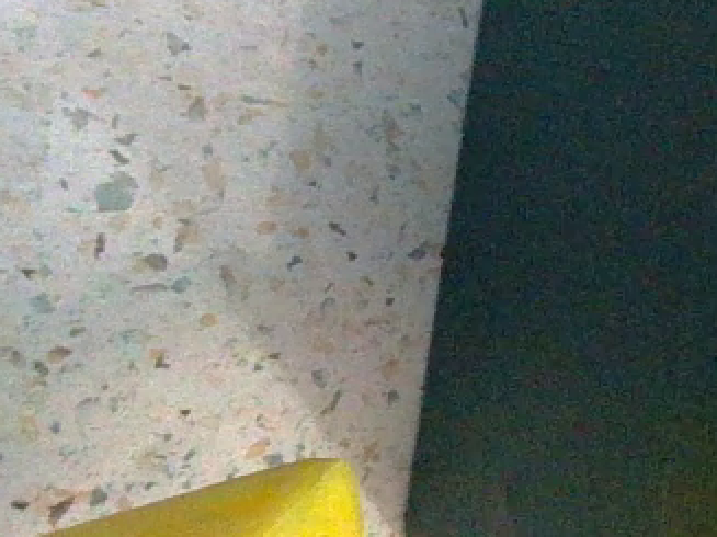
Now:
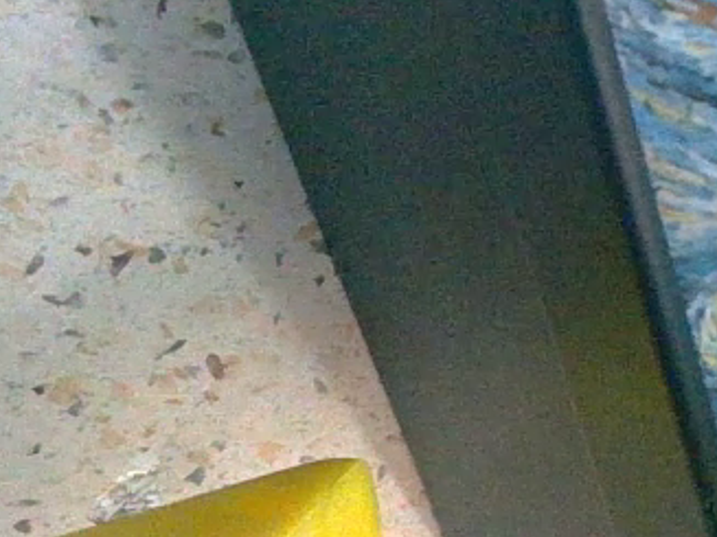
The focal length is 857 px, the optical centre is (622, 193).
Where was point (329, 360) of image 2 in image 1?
out of view
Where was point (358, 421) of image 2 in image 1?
out of view
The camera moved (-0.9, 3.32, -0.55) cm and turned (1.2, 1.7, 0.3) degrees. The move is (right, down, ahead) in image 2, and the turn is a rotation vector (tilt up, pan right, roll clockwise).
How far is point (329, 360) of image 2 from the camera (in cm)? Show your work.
In image 1: out of view, so can't triangulate
Depth by eye ~ 12.6 cm
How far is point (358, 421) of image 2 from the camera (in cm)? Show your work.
In image 1: out of view, so can't triangulate
Depth by eye ~ 12.9 cm
